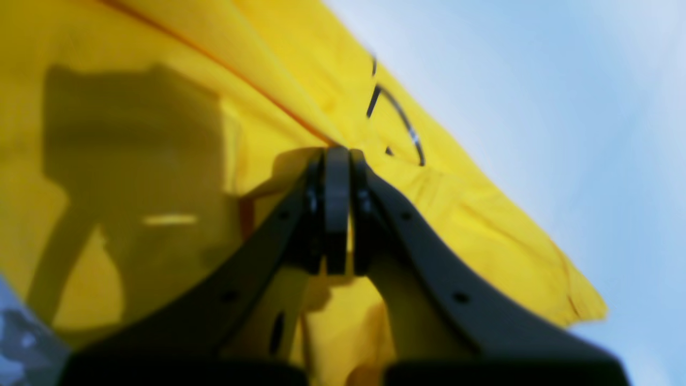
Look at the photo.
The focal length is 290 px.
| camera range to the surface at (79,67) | 4.1 inches |
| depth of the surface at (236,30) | 4.4 inches |
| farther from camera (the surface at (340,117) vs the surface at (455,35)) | the surface at (455,35) |
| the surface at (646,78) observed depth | 8.2 inches |
